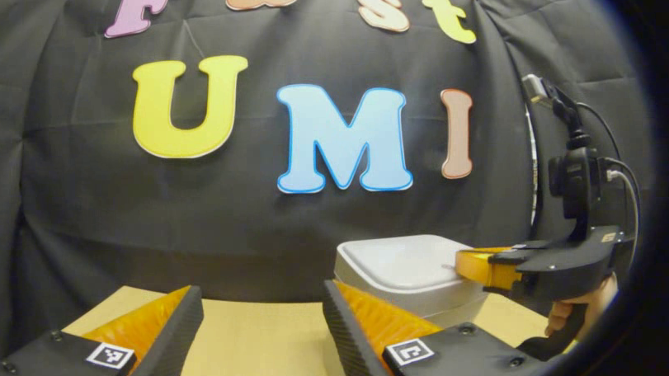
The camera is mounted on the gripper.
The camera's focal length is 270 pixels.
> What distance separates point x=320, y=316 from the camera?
Approximately 668 millimeters.
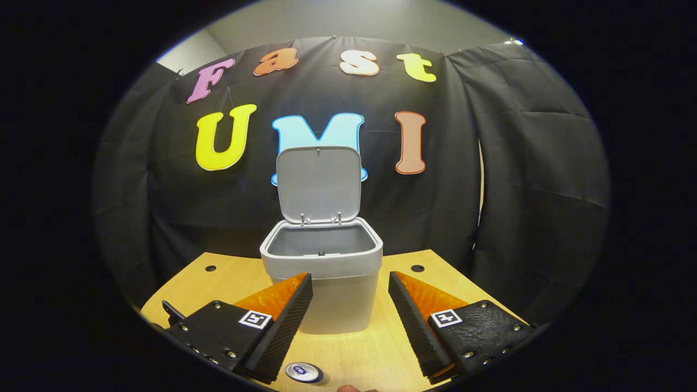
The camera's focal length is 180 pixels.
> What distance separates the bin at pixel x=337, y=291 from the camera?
Approximately 251 millimeters.
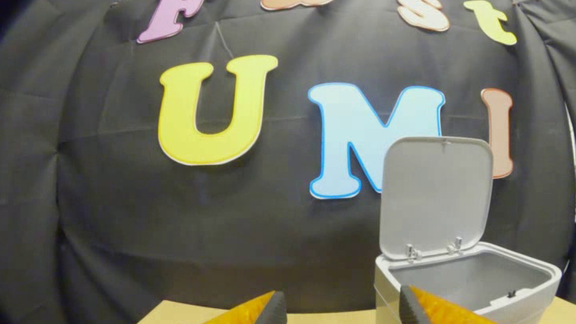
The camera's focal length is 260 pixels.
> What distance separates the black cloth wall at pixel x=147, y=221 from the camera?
Approximately 676 millimeters.
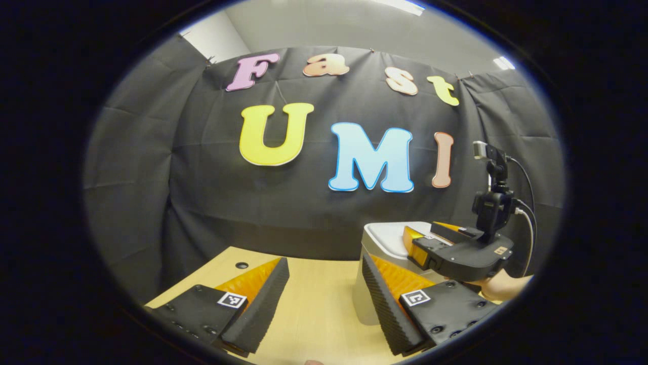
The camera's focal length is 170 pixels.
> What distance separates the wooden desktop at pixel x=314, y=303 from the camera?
Approximately 395 millimeters.
